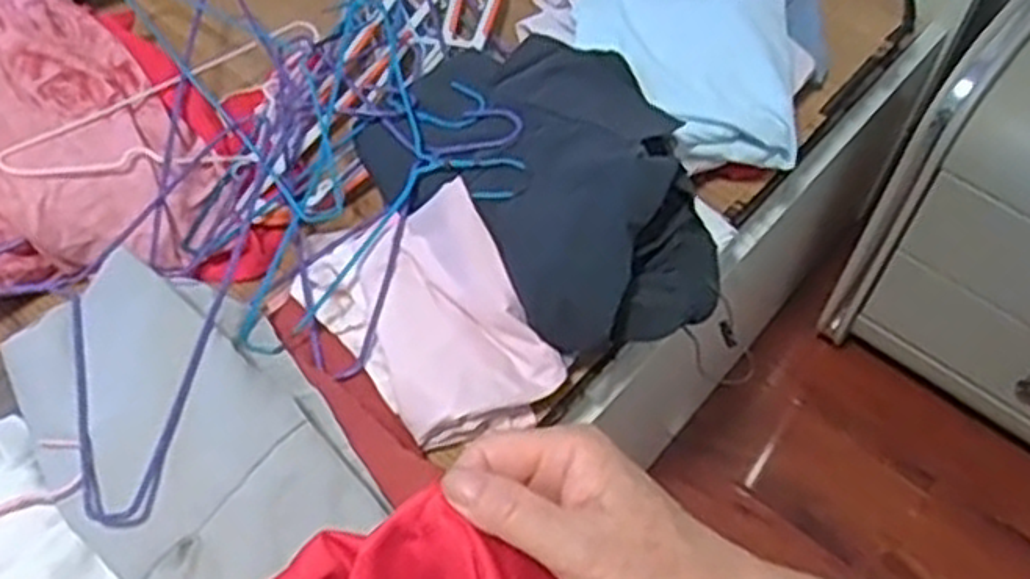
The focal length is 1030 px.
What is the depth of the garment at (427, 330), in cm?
80.7
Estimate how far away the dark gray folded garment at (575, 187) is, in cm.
87.0
